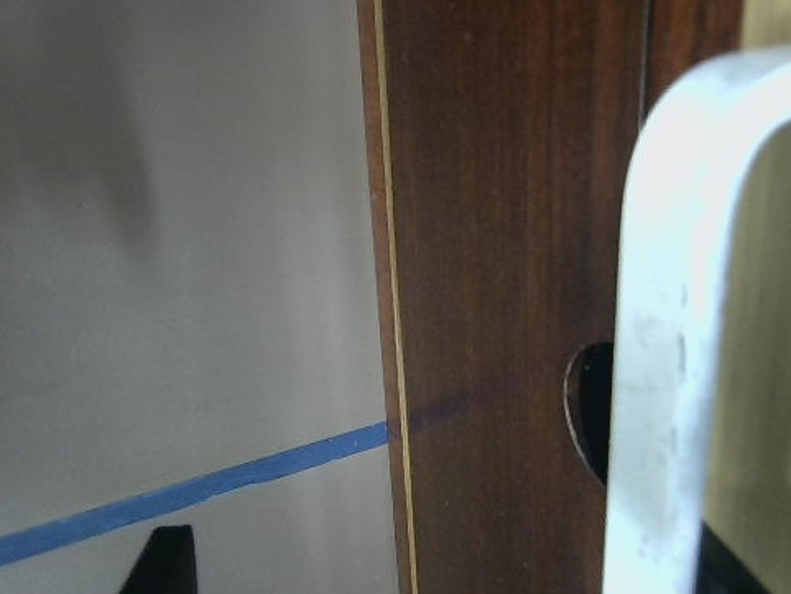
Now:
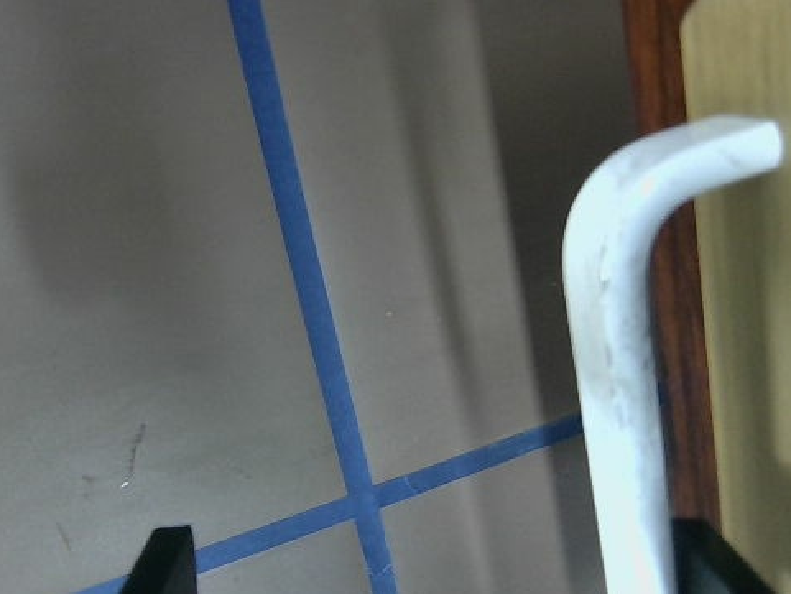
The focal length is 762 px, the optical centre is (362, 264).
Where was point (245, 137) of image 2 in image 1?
out of view
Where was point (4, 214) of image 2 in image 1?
out of view
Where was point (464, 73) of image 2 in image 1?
[26, 43]
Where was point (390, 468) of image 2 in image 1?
out of view
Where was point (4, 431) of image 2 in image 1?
out of view
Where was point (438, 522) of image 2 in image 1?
out of view
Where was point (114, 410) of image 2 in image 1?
out of view
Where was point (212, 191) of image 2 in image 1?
out of view
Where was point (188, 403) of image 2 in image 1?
out of view
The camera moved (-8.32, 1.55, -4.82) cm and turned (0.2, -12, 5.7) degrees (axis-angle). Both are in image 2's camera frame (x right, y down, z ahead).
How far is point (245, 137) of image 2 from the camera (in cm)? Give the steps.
In image 1: out of view, so can't triangulate
Estimated depth ≈ 24.1 cm
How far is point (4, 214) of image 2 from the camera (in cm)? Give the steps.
In image 1: out of view, so can't triangulate
Estimated depth ≈ 22.6 cm
